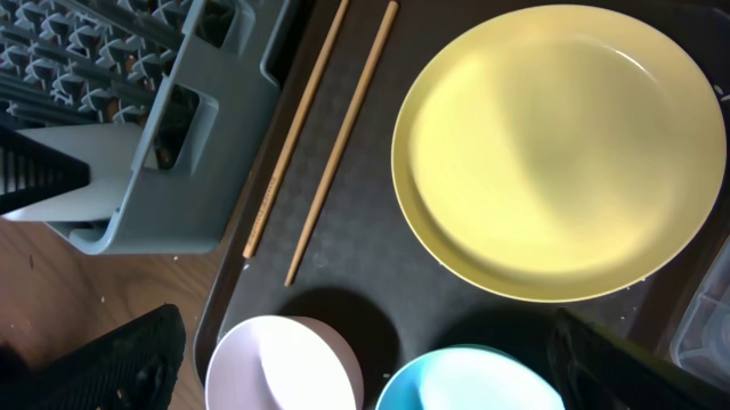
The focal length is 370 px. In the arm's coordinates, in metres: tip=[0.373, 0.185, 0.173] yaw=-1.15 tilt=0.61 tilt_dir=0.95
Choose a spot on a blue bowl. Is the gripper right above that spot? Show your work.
Blue bowl: at (464, 377)
Going straight down, the gripper lands at: (447, 274)
Error right in the picture ≈ 0.010 m
Error up in the picture ≈ -0.068 m
Picture right, in the arm's axes = (cos(yaw), sin(yaw)) = (cos(-1.15), sin(-1.15)) = (0.408, -0.913)
Picture up, in the arm's axes = (-sin(yaw), cos(yaw)) = (0.913, 0.408)
Move = error right × picture right + error up × picture up = 0.010 × (0.408, -0.913) + (-0.068) × (0.913, 0.408) = (-0.058, -0.037) m
Target = tip + move = (0.373, 0.185) + (-0.058, -0.037) = (0.315, 0.148) m
Distance to move = √((-0.058)² + (-0.037)²) = 0.069 m
Lined up (within 0.02 m)? 0.069 ≥ 0.02, so no
